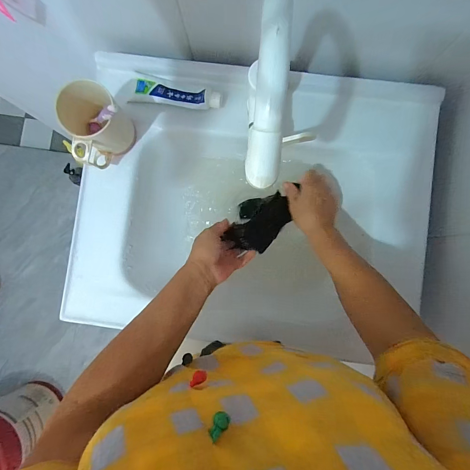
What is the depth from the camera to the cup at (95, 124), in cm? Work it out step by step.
Opposite edges: (63, 87), (120, 157)
Real size parallel to the image plane ≈ 14.4 cm
Size in pixels = √((120 − 63)² + (157 − 87)²) = 90 px
Focal length ≈ 280 px
Depth = focal length × real size ÷ size in pixels = 280 × 14.4 ÷ 90 = 44.8 cm
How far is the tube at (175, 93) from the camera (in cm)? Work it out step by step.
Opposite edges: (134, 87), (220, 107)
Real size parallel to the image plane ≈ 15.3 cm
Size in pixels = √((220 − 134)² + (107 − 87)²) = 88 px
Depth = focal length × real size ÷ size in pixels = 280 × 15.3 ÷ 88 = 48.7 cm
